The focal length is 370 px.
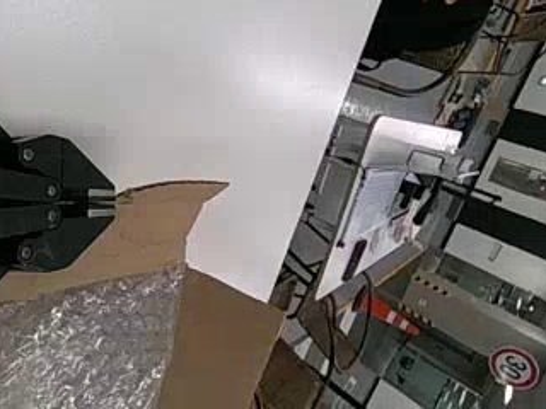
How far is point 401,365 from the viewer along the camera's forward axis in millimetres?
8425

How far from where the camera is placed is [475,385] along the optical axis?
310.33 inches

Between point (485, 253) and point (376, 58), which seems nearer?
point (376, 58)

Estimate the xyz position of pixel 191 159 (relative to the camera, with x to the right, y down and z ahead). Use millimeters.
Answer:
(-77, -43, 348)

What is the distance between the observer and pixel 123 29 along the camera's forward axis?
24.9cm

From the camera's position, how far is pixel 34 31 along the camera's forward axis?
0.689 ft

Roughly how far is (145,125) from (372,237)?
46.18 inches

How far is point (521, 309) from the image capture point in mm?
8400

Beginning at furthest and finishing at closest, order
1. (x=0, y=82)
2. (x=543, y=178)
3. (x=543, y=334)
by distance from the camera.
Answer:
(x=543, y=178) → (x=543, y=334) → (x=0, y=82)

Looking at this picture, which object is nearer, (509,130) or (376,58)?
(376,58)

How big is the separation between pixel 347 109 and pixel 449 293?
626.3 centimetres

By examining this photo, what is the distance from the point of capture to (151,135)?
301mm

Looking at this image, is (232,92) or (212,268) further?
(212,268)

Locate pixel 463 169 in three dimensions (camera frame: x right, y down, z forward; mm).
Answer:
(674, -125, 1323)

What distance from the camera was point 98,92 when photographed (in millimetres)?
253

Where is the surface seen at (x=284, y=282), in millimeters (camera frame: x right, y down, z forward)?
(46, 340, 1624)

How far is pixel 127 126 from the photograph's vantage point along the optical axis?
11.09 inches

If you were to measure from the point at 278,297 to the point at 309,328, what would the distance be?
0.486 metres

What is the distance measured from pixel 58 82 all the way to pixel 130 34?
0.060m

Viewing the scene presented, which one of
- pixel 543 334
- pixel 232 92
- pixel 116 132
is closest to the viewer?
pixel 116 132

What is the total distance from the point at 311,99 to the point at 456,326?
817.7cm

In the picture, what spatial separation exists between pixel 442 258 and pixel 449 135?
8.684 meters

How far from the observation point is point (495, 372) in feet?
13.555
